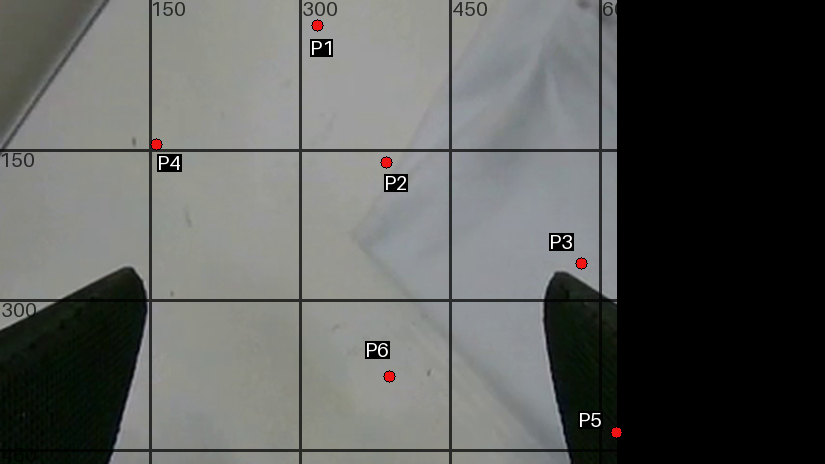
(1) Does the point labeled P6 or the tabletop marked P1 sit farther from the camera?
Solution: The tabletop marked P1.
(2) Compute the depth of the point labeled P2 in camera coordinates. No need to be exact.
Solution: Approximately 33 cm.
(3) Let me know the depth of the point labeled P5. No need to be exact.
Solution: Approximately 10 cm.
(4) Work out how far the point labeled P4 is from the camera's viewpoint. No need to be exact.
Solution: Approximately 43 cm.
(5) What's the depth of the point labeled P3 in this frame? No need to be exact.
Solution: Approximately 27 cm.
